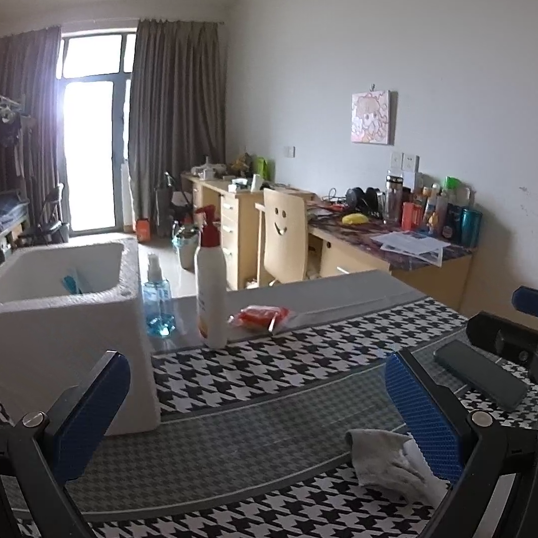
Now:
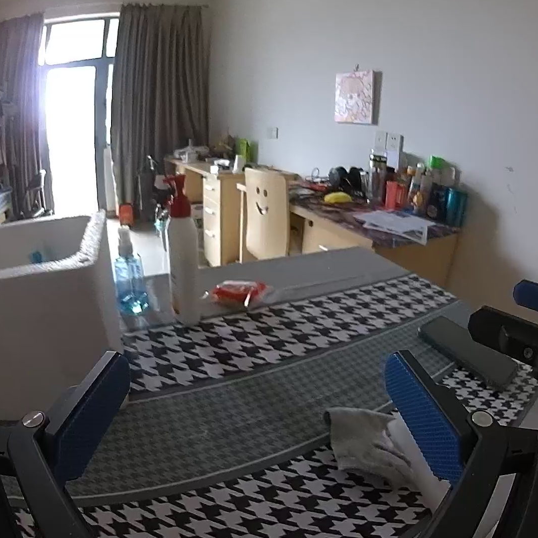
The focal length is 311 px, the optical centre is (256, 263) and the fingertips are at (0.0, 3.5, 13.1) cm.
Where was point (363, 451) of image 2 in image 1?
[381, 468]
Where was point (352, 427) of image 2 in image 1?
[372, 446]
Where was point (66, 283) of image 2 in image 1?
[107, 314]
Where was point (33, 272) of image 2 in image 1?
[75, 303]
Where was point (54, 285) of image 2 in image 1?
[94, 316]
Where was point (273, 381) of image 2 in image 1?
[298, 404]
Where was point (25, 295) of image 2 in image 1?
[67, 325]
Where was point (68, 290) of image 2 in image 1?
[109, 321]
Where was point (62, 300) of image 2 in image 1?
[103, 330]
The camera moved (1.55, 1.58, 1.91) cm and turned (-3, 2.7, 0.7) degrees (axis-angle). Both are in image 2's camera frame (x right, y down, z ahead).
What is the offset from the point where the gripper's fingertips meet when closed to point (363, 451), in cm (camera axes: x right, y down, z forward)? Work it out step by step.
Match in image 1: (381, 468)
Lens distortion: too large to triangulate
Depth by eye ≈ 21.0 cm
Right of the camera ≈ 8.8 cm
Down from the camera ≈ 15.4 cm
Offset = (right, down, depth) - fingertips = (8.8, 15.4, 21.0) - (0.0, 3.5, 13.1) = (8.8, 11.9, 7.9) cm
Would closing now pinch that exact spot? no
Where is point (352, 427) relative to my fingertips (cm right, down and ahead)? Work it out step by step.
Match in image 1: (372, 446)
Lens distortion: too large to triangulate
Depth by eye ≈ 23.8 cm
Right of the camera ≈ 8.5 cm
Down from the camera ≈ 14.6 cm
Offset = (right, down, depth) - fingertips = (8.5, 14.6, 23.8) - (0.0, 3.5, 13.1) = (8.5, 11.1, 10.7) cm
Would closing now pinch that exact spot? no
